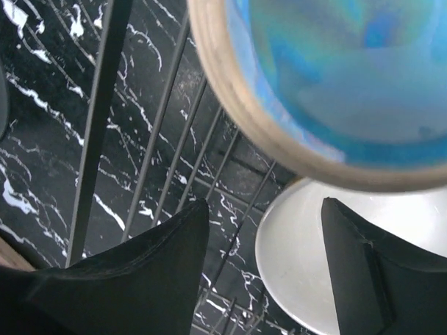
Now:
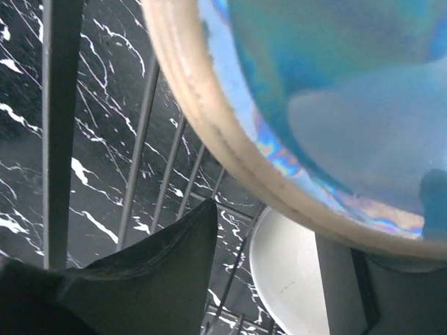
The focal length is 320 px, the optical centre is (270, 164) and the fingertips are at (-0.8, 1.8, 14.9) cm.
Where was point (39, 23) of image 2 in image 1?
[71, 19]
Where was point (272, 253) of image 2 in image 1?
[275, 238]
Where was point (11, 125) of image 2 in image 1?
[34, 110]
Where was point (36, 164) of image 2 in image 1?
[54, 148]
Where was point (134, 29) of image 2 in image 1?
[154, 28]
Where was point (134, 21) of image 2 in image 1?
[155, 22]
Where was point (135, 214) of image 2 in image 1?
[141, 198]
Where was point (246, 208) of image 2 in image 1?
[244, 196]
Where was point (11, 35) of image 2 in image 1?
[45, 29]
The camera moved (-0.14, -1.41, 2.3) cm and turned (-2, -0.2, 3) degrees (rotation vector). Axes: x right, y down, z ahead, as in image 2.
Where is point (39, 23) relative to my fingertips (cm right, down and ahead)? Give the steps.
In image 1: (71, 19)
Lens distortion: small
With the camera's turn undone = (71, 19) rotated by (2, 0.2, -3) degrees = (62, 16)
Disparity in x = 62 - 39 = 23 px
Pixels from centre = 62 - 270 = -208 px
Depth = (focal length * move right - pixels from centre * move ahead) / disparity = (320 * (-0.14) - (-208) * 2.3) / 23 = (-44.8 - (-478.4)) / 23 = 433.6 / 23 = 18.9 cm
Right of the camera: about -13.9 cm
Down from the camera: about -8.5 cm
From the fingertips = (right, down, depth) - fingertips = (-13.9, -8.5, 18.9) - (-0.8, 1.8, 14.9) = (-13.1, -10.3, 4.0) cm
Between the fingers? no
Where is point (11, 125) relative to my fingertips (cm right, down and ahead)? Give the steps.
In image 1: (34, 110)
Lens distortion: small
With the camera's turn undone = (34, 110) rotated by (2, 0.2, -3) degrees = (32, 111)
Disparity in x = 32 - 11 = 21 px
Pixels from centre = 32 - 270 = -238 px
Depth = (focal length * move right - pixels from centre * move ahead) / disparity = (320 * (-0.14) - (-238) * 2.3) / 21 = (-44.8 - (-547.4)) / 21 = 502.6 / 21 = 23.9 cm
Right of the camera: about -19.7 cm
Down from the camera: about -3.0 cm
From the fingertips = (right, down, depth) - fingertips = (-19.7, -3.0, 23.9) - (-0.8, 1.8, 14.9) = (-18.9, -4.8, 9.0) cm
Between the fingers? no
